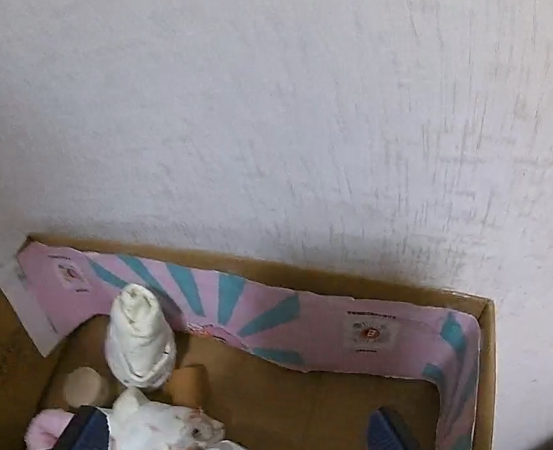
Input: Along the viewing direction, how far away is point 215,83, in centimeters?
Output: Maybe 14.9 cm.
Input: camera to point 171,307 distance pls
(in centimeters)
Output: Roughly 23.8 cm from the viewpoint.
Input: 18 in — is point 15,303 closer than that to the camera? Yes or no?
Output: yes
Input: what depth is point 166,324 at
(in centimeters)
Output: Approximately 22.9 cm.
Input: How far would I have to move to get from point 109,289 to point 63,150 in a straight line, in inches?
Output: About 4.0 in apart.
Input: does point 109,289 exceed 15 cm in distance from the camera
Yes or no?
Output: yes
